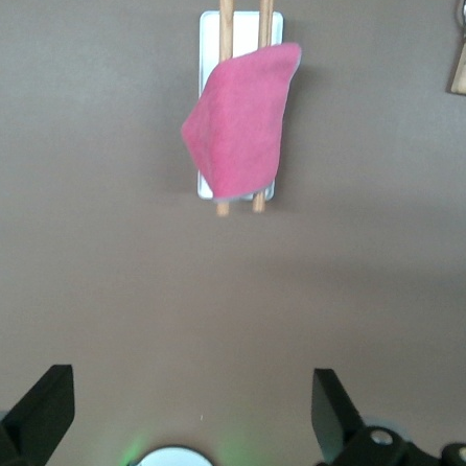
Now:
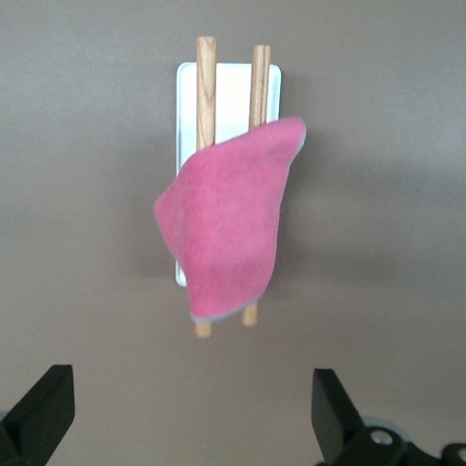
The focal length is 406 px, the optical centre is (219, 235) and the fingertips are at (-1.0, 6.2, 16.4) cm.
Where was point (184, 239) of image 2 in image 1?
[209, 134]
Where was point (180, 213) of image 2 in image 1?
[205, 116]
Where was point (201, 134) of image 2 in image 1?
[222, 49]
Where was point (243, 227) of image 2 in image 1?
[254, 125]
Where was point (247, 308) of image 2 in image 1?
[256, 197]
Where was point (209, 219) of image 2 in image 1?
[228, 115]
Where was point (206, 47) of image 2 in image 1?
out of view
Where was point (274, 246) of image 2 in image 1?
[277, 148]
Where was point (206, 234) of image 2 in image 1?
[226, 127]
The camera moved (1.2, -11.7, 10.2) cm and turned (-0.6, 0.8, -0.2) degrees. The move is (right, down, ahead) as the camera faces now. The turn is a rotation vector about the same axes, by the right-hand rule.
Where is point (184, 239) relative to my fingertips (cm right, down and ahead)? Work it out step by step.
In image 1: (209, 134)
Lens distortion: small
With the camera's turn undone = (209, 134) rotated by (0.6, -0.8, 0.2) degrees = (204, 129)
Parallax in y = 129 - 239 = -110 px
Pixels from centre = 129 - 235 = -106 px
Depth = (focal length * move down - pixels from centre * move ahead) / parallax = (406 * (-11.7) - (-106) * 10.2) / (-110) = (-4750.2 - (-1081.2)) / (-110) = -3669 / (-110) = 33.4 cm
Right of the camera = (x - centre x) * depth / focal length = (184 - 219) * 33.4 / 406 = -2.9 cm
Down from the camera = (y - centre y) * depth / focal length = (239 - 235) * 33.4 / 406 = 0.3 cm
Offset = (right, down, depth) - fingertips = (-2.9, 0.3, 33.4) - (-1.0, 6.2, 16.4) = (-1.9, -5.9, 17.0) cm
Between the fingers? no
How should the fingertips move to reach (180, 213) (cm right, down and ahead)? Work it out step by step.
In image 1: (205, 116)
Lens distortion: small
With the camera's turn undone = (205, 116) rotated by (0.6, -0.8, 0.2) degrees = (200, 111)
Parallax in y = 111 - 213 = -102 px
Pixels from centre = 111 - 235 = -124 px
Depth = (focal length * move down - pixels from centre * move ahead) / parallax = (406 * (-11.7) - (-124) * 10.2) / (-102) = (-4750.2 - (-1264.8)) / (-102) = -3485.4 / (-102) = 34.2 cm
Right of the camera = (x - centre x) * depth / focal length = (180 - 219) * 34.2 / 406 = -3.3 cm
Down from the camera = (y - centre y) * depth / focal length = (213 - 235) * 34.2 / 406 = -1.9 cm
Offset = (right, down, depth) - fingertips = (-3.3, -1.9, 34.2) - (-1.0, 6.2, 16.4) = (-2.3, -8.1, 17.8) cm
Between the fingers? no
